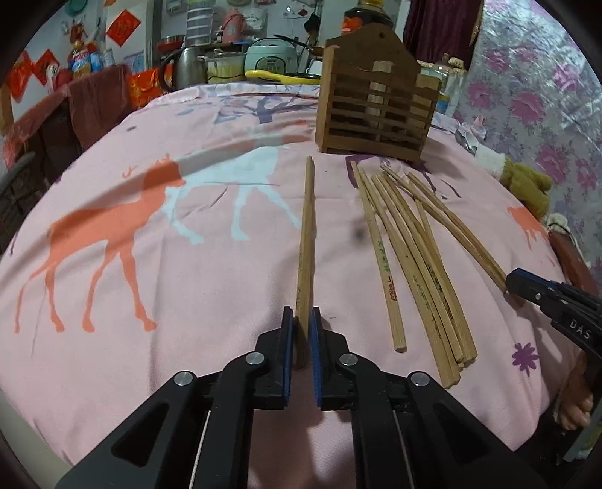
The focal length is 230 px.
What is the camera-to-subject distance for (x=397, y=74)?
0.618 ft

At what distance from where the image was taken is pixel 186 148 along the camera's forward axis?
0.790 ft

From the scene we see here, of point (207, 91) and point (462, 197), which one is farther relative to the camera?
point (207, 91)

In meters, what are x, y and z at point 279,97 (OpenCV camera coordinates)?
(-0.052, -0.363, 0.438)

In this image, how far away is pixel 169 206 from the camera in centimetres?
17.6

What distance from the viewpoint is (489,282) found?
0.525 ft

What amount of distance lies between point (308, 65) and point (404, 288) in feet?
3.256

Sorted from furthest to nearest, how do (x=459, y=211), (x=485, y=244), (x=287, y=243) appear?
(x=459, y=211) → (x=485, y=244) → (x=287, y=243)

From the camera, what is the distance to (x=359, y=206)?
0.203m

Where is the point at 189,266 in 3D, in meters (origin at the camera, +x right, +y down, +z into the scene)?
(-0.074, 0.007, 0.140)

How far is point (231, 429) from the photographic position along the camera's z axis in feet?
0.146

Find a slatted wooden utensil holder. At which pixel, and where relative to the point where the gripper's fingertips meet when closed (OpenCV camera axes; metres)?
[376, 109], offset (0.089, -0.209, 0.094)

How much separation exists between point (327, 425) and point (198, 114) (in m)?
0.473

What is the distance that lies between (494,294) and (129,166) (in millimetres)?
416

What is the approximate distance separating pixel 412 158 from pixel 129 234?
13.33 inches

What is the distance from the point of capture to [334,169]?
0.237 m

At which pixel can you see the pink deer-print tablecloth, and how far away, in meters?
(151, 263), 0.136 meters

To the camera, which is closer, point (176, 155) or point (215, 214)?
point (215, 214)

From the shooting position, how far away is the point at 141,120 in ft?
1.096

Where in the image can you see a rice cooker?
(269, 56)
